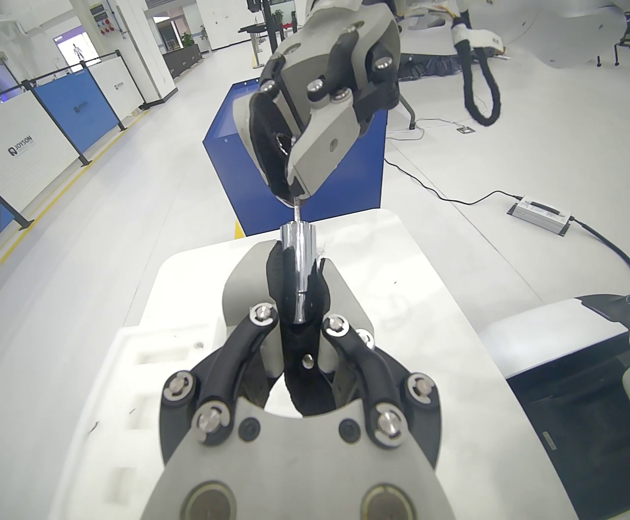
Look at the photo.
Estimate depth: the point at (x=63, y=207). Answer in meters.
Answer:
2.44 meters
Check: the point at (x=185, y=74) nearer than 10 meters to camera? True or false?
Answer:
True
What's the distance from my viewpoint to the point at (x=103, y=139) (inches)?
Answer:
148 inches
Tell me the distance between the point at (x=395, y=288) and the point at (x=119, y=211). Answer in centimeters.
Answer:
255 centimeters
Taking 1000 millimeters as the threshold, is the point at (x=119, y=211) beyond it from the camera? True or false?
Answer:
True
